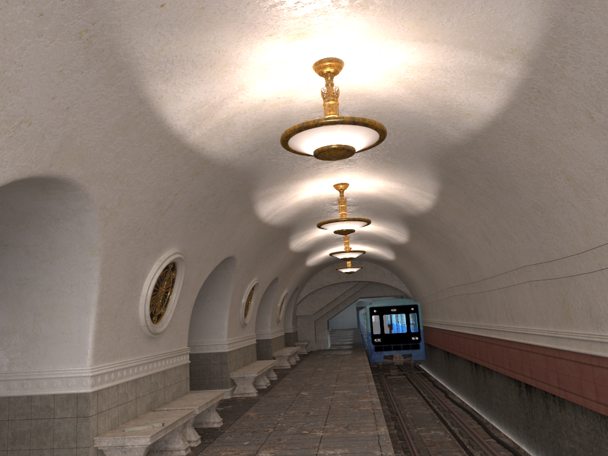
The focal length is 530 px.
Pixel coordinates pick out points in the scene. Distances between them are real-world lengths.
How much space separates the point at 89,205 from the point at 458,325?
11.5 metres

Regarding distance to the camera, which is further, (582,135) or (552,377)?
(552,377)

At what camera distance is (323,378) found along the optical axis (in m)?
13.8

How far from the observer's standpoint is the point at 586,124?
14.6ft

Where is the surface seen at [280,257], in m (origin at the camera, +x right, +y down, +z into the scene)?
(-0.64, 0.82, 14.48)

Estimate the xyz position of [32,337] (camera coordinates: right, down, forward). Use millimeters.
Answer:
(-2904, 1171, 5629)

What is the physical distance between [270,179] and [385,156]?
70.9 inches

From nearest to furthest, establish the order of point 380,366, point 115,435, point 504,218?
1. point 115,435
2. point 504,218
3. point 380,366

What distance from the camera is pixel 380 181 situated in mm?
9472

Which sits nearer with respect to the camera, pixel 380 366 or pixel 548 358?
pixel 548 358

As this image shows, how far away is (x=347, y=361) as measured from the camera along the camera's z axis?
60.4 ft

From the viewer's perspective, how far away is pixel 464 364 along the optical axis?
1445cm

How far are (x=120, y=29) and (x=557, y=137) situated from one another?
3909 mm

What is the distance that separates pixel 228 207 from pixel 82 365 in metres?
3.34

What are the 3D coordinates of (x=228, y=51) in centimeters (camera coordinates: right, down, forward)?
(-64, -150, 446)

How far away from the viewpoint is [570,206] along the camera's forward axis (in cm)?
567

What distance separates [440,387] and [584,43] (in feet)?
52.5

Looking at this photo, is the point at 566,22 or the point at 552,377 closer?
the point at 566,22

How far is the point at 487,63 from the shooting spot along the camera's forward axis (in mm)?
4552

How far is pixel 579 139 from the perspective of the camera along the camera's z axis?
15.4 ft

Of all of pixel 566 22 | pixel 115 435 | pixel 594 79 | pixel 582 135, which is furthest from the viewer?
pixel 115 435

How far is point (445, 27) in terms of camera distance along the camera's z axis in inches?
168

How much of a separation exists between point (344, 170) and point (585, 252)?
160 inches
